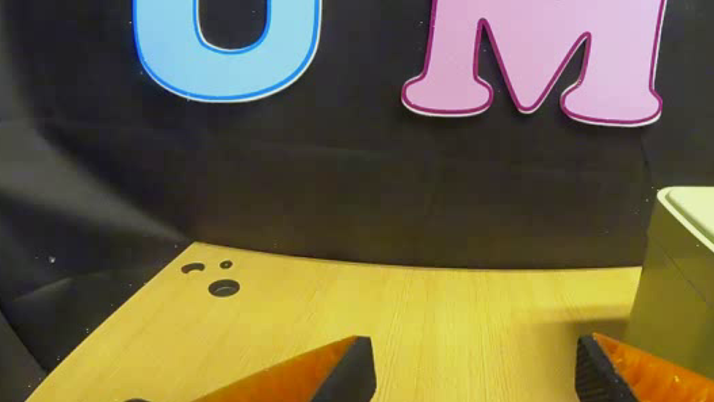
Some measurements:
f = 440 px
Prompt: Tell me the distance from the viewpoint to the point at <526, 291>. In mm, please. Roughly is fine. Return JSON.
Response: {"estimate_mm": 623}

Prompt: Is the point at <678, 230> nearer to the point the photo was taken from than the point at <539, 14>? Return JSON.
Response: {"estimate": true}

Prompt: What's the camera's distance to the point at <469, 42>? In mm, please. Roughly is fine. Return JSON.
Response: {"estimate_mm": 470}

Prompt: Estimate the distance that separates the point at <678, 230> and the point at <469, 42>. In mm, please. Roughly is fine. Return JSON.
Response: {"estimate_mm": 337}

